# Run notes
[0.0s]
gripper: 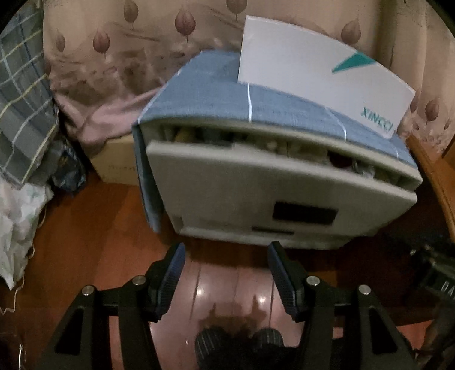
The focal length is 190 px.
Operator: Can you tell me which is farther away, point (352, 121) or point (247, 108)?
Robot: Point (352, 121), it's more distant.
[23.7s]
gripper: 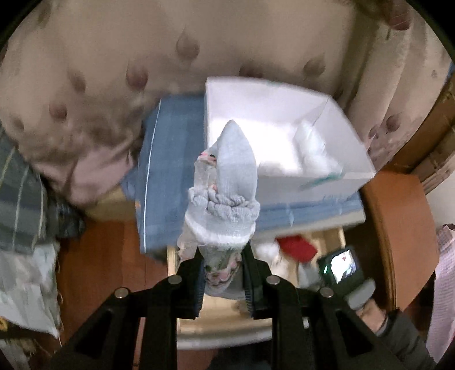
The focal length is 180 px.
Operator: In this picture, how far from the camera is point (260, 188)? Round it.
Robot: I'd say 10 inches.
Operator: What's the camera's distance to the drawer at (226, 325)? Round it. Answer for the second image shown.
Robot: It's 10 inches away.
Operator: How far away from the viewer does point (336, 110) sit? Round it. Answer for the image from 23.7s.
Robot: About 13 inches from the camera.
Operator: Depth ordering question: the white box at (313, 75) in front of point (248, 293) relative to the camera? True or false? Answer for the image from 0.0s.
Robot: True
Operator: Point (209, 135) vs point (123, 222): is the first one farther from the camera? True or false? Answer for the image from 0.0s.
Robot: False
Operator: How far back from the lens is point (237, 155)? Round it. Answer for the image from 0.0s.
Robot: Maybe 8 inches.
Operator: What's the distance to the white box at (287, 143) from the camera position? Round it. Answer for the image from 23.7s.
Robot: 16 inches from the camera.
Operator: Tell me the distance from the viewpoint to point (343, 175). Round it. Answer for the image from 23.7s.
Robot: Maybe 9 inches.
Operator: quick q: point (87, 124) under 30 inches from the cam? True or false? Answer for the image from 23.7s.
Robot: True
